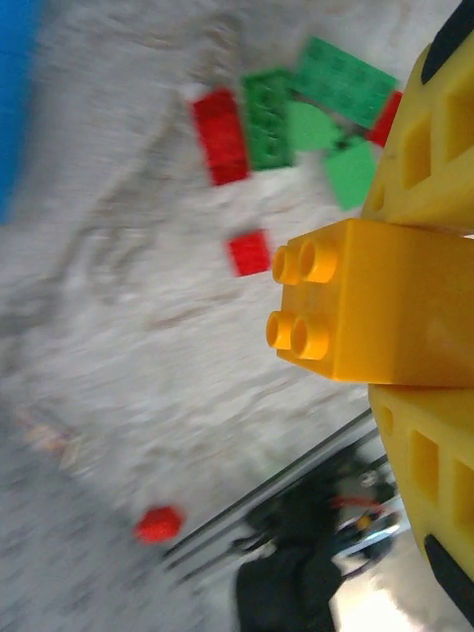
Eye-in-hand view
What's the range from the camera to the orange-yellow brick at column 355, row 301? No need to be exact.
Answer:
7 centimetres
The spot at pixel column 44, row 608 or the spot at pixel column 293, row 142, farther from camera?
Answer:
The spot at pixel column 44, row 608
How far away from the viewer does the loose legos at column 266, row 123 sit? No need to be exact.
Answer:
27 centimetres
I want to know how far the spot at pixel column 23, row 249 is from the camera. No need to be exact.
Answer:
42 centimetres
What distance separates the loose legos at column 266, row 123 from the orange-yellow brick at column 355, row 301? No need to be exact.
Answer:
24 centimetres
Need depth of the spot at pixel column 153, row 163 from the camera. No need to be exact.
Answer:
33 centimetres
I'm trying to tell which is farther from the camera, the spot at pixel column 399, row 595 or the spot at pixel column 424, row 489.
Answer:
The spot at pixel column 399, row 595
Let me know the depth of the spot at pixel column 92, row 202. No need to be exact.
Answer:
37 centimetres
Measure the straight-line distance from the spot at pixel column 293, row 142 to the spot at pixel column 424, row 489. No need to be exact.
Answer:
24 centimetres
